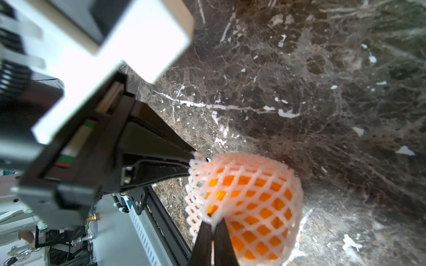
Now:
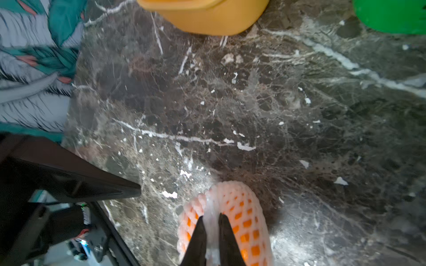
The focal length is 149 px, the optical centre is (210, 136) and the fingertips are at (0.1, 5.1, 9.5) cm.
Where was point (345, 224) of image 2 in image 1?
[404, 198]
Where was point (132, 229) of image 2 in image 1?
[167, 189]
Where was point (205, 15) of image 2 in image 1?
out of view
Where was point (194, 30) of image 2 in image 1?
out of view
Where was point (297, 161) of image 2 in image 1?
[349, 128]
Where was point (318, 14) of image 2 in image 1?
out of view
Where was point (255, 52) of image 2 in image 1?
[310, 9]
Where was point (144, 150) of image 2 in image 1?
[181, 119]
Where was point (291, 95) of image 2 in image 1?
[351, 54]
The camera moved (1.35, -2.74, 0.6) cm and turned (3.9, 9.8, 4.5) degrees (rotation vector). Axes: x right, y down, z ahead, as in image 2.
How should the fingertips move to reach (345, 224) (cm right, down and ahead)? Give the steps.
Same point in image 1: (404, 198)
Lens distortion: small
With the camera's turn undone = (404, 198) rotated by (-3.9, -9.8, -4.5) degrees = (354, 186)
Disparity in y = 186 − 224 = -38 px
Pixels from centre = 186 − 136 = 50 px
Depth = (focal length × move down − pixels from centre × move ahead) ÷ disparity = (149 × (-2.74) − 50 × 0.6) ÷ (-38) = (-408.26 − 30) ÷ (-38) = -438.26 ÷ (-38) = 11.5 cm
Right of the camera ≈ 10.4 cm
Down from the camera ≈ 6.3 cm
Offset = (right, down, depth) − fingertips = (10.4, 6.3, 11.5) − (0.1, 5.1, 9.5) = (10.3, 1.2, 2.0) cm
Would closing now pinch that exact spot? no
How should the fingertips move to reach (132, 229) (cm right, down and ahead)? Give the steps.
Same point in image 1: (167, 189)
Lens distortion: small, but non-square pixels can throw off triangulation
Estimated depth ≈ 26.8 cm
Right of the camera ≈ -14.1 cm
Down from the camera ≈ 15.5 cm
Offset = (right, down, depth) − fingertips = (-14.1, 15.5, 26.8) − (0.1, 5.1, 9.5) = (-14.2, 10.4, 17.3) cm
Would closing now pinch that exact spot? no
